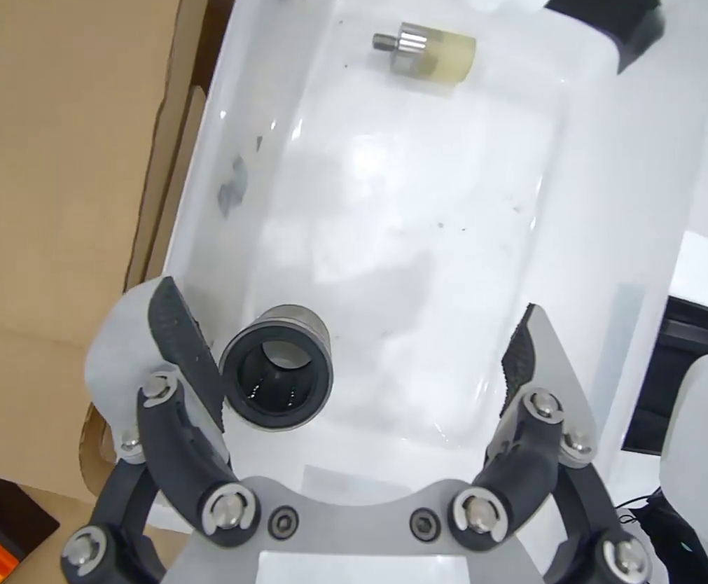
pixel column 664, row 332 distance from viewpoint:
0.612 meters
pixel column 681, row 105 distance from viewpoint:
0.149 meters
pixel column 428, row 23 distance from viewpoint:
0.214 meters
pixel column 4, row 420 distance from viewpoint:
0.143 meters
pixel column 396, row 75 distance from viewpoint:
0.214 meters
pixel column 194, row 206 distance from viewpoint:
0.122 meters
